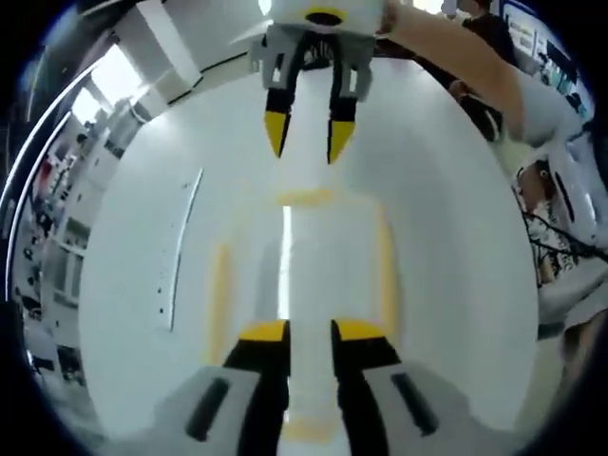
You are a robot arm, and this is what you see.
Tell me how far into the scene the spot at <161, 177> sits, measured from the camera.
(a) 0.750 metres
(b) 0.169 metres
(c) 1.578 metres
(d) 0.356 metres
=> d
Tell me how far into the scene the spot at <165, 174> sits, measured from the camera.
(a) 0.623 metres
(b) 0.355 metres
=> b
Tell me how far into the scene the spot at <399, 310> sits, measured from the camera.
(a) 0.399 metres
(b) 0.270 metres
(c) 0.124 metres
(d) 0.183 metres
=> d
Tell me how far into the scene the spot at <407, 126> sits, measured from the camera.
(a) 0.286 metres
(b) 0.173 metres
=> a
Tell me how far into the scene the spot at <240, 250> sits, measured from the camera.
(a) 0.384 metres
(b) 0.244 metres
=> b
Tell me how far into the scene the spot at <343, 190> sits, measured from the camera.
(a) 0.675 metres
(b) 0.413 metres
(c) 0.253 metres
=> c
